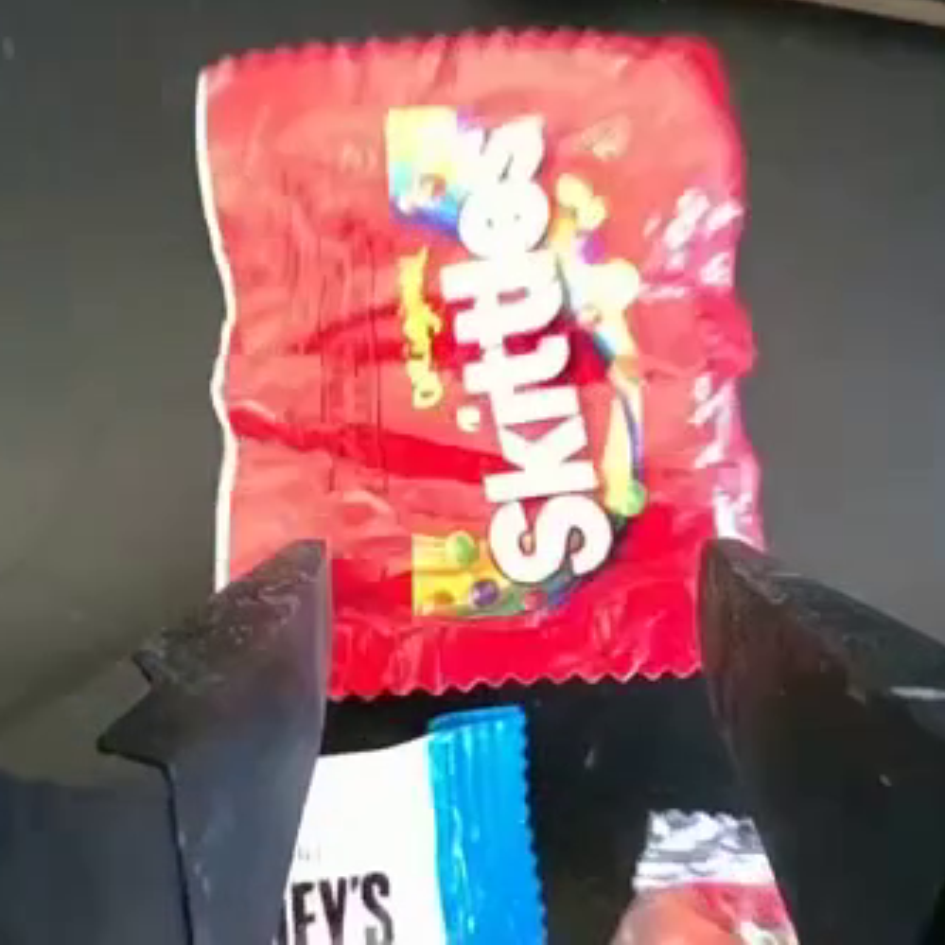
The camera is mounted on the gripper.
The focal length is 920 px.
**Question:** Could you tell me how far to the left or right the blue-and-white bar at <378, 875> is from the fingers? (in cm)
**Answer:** left by 1.7 centimetres

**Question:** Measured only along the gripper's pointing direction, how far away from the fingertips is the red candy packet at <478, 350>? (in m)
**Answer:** 0.019 metres

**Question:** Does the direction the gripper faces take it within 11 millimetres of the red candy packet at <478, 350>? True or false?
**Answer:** false

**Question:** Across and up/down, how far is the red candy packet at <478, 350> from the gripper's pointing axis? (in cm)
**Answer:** left by 0.4 centimetres and up by 2.3 centimetres

